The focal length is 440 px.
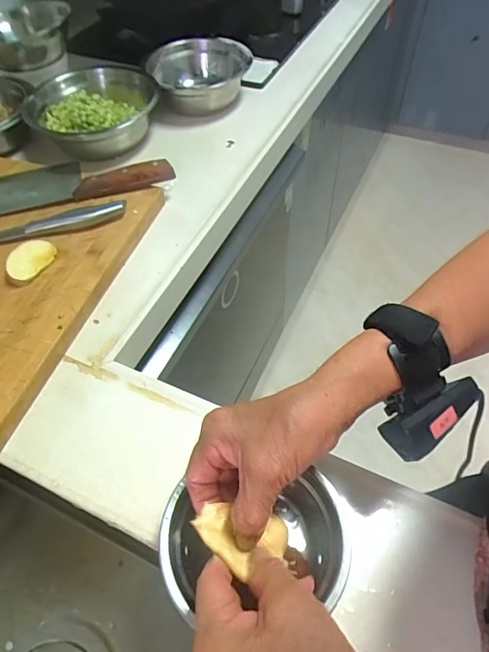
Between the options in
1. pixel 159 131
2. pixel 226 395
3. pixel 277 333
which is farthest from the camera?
pixel 277 333

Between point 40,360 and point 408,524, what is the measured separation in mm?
364

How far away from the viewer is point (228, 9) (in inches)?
32.67

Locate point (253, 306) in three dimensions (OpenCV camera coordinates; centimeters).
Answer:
(3.2, -6.6, 148.7)

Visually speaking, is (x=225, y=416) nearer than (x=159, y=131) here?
Yes

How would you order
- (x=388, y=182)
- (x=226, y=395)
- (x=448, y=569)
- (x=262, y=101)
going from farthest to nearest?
(x=388, y=182), (x=226, y=395), (x=262, y=101), (x=448, y=569)

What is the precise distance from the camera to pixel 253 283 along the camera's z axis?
148.2 cm

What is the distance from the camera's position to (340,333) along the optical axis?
1411mm

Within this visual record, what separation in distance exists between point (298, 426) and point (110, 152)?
0.561 m

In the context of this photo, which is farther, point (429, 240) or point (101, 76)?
point (429, 240)

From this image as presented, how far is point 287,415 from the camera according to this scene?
0.262 meters

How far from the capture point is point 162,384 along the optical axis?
429 mm

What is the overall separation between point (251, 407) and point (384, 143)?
6.092 ft

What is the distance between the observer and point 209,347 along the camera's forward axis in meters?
1.390

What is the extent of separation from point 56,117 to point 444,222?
1476 mm

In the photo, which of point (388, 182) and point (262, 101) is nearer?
point (262, 101)

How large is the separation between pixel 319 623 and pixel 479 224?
5.849 ft

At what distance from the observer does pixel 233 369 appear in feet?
4.610

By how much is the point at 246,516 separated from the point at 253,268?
1254 millimetres

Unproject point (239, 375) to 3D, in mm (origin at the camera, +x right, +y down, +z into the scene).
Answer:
(-15, 162, 1406)

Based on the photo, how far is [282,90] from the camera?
0.801 metres

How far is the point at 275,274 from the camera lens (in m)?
1.515

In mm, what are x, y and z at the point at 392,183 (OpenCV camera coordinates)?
(585, -560, 1736)
